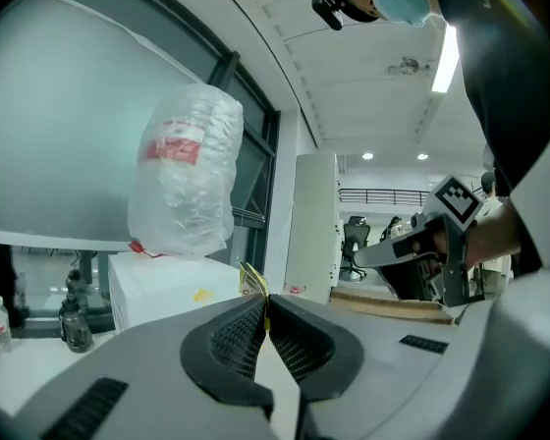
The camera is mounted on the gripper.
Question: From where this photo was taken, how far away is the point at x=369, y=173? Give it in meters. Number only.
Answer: 6.862

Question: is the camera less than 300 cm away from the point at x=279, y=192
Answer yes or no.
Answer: yes

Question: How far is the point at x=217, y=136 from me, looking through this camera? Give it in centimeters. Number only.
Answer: 32.3

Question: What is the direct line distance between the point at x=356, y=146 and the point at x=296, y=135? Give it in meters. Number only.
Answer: 1.851

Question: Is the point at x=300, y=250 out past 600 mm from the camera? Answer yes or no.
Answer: yes

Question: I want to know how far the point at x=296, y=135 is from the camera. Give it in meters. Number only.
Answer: 1.750

